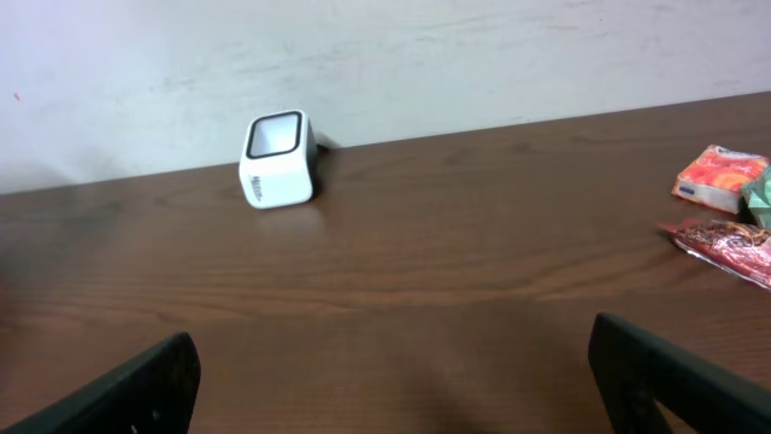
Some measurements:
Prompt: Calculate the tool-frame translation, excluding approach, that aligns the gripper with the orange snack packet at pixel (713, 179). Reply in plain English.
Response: In gripper coordinates, pointing the fingers straight at the orange snack packet at pixel (713, 179) calls for a shift of 29.8 centimeters right and 4.4 centimeters down.

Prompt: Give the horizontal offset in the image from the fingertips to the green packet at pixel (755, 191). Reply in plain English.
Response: Relative to the jaws, the side-to-side position of the green packet at pixel (755, 191) is 29.5 centimeters right.

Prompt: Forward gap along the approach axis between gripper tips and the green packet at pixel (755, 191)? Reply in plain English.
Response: Counting only the direction the gripper points, the green packet at pixel (755, 191) is ahead of the jaw tips by 21.8 centimeters.

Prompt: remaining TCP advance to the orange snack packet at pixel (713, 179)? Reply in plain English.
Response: For the fingertips to be even with the orange snack packet at pixel (713, 179), the arm must advance 26.2 centimeters.

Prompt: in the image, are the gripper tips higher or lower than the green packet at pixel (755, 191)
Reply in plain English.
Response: The gripper tips are lower in the image.

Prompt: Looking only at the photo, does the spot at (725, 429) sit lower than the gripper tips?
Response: Yes.

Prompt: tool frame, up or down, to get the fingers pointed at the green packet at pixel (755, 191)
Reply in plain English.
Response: To aim directly at the green packet at pixel (755, 191), the end effector must shift, in its own frame, down.

